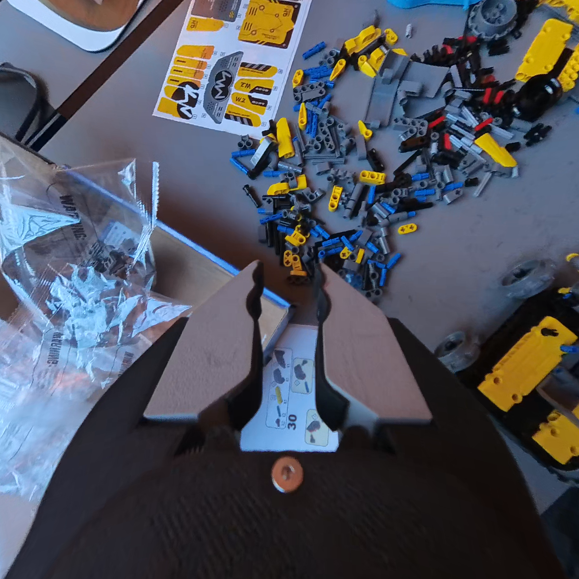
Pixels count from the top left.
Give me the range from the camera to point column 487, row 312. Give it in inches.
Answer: 9.0
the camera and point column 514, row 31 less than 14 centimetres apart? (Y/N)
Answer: N
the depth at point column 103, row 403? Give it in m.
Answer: 0.066
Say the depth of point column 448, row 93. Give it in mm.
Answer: 235
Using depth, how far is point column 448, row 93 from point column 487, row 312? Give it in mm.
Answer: 197
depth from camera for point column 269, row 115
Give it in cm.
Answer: 26.6
